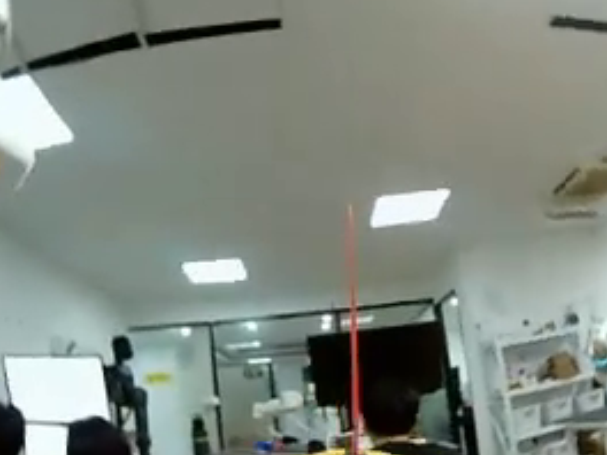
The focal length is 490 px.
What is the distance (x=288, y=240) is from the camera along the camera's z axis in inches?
169.97

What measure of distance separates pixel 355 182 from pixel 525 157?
125.5 cm

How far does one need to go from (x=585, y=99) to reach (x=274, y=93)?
1870 millimetres

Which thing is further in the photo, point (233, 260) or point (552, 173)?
point (233, 260)

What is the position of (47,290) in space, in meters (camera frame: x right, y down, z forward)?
(-2.427, 0.565, 4.087)

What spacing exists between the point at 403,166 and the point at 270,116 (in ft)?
3.601

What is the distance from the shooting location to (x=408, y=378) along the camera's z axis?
7.037 feet

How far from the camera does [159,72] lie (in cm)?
214.2

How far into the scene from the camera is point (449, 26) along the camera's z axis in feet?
6.542

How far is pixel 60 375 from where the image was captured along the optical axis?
218.2 centimetres

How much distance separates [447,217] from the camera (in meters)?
4.147

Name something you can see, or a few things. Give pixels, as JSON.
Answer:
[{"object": "tape", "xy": [352, 352]}]

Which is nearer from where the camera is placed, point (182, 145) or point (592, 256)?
point (182, 145)

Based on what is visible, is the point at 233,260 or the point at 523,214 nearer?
the point at 523,214

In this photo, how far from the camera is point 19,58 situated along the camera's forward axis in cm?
185.0

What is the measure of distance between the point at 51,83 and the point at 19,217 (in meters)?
1.762

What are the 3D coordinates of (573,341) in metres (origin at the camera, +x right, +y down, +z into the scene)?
(2.723, 1.154, 4.279)

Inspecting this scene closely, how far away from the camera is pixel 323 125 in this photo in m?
2.706
